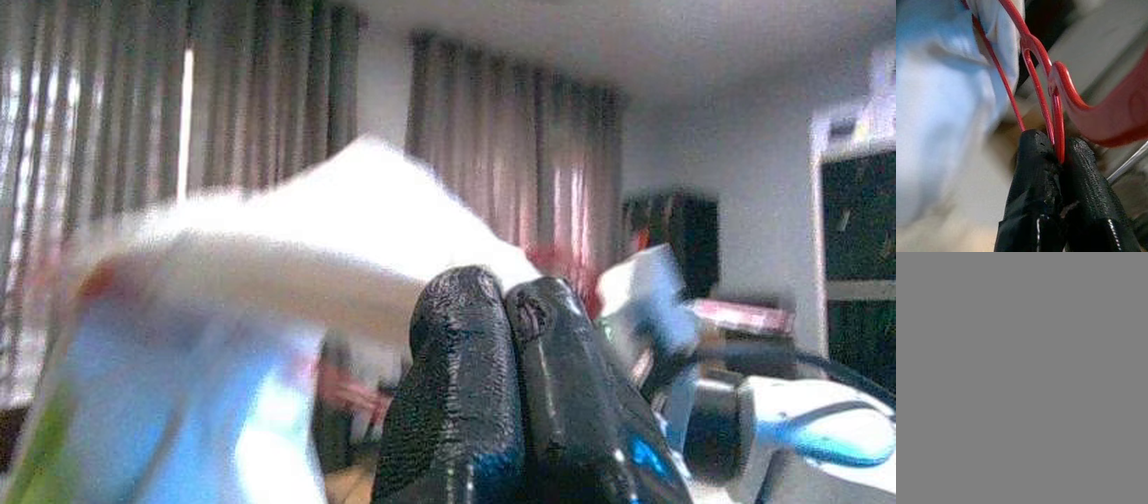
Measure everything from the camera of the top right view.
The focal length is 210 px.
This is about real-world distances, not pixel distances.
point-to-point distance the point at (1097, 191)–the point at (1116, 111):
24 mm
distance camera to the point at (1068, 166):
69 mm
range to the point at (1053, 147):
77 mm
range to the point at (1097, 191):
59 mm
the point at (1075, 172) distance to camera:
65 mm
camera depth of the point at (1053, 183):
61 mm
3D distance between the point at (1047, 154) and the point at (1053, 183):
13 mm
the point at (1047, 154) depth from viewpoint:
72 mm
